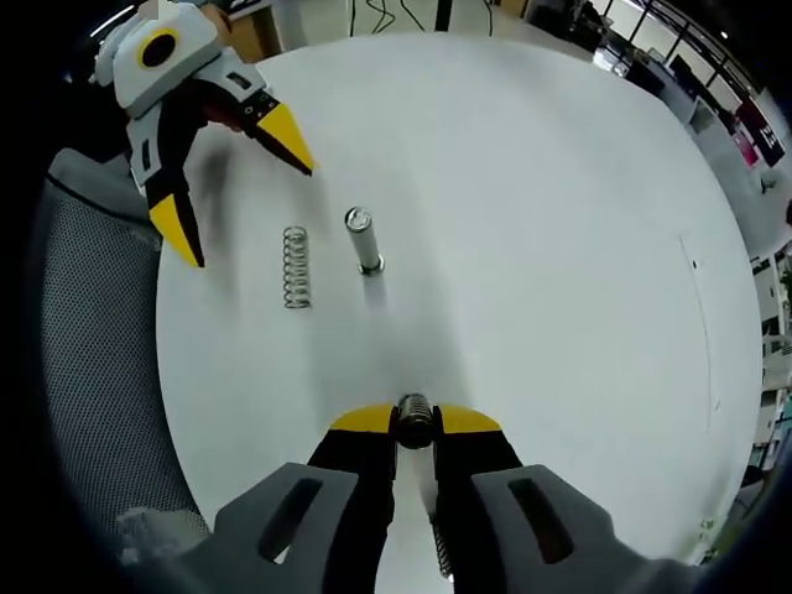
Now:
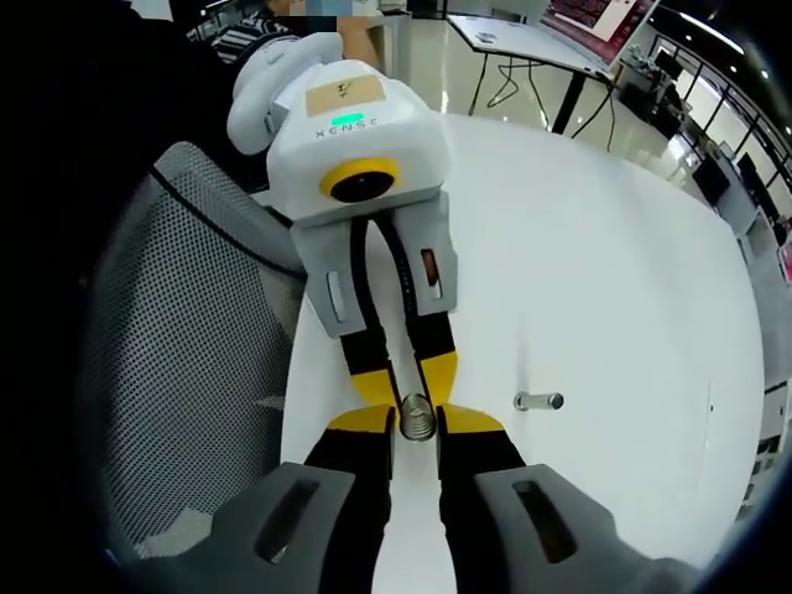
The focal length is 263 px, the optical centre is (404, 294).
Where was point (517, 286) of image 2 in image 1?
[347, 150]
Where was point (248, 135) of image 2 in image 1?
moved
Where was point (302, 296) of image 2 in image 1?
[160, 244]
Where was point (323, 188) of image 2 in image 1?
moved
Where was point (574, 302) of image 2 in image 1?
[429, 147]
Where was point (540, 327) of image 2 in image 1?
[380, 179]
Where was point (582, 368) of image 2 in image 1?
[456, 211]
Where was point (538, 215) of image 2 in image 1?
[378, 90]
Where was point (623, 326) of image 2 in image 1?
[514, 162]
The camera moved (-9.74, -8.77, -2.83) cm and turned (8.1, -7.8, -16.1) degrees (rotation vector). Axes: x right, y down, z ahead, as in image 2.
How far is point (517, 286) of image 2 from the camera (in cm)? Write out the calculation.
Same point in image 1: (347, 150)
Lens distortion: too large to triangulate
Depth ~ 23.5 cm
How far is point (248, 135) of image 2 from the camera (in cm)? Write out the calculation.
Same point in image 1: it moved, so can't triangulate
Depth ~ 7.1 cm
